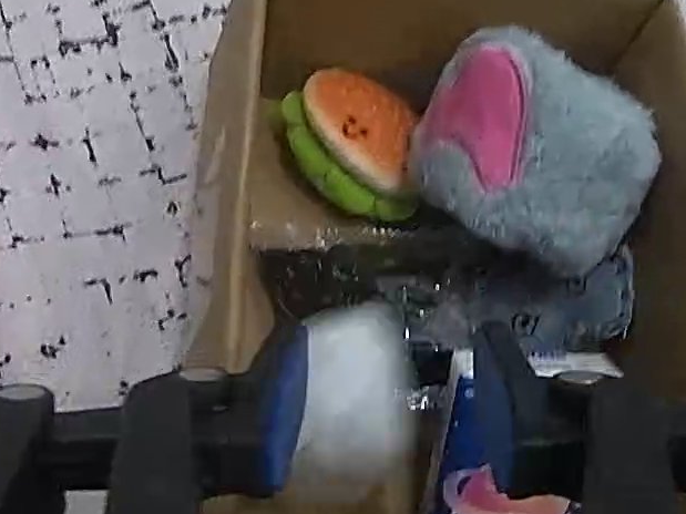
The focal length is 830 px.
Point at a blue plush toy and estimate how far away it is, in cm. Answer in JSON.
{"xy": [534, 151], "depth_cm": 24.7}
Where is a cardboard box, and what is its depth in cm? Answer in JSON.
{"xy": [387, 6], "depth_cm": 29.0}
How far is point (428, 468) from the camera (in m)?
0.246
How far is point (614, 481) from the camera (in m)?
0.076
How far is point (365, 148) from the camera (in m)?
0.285
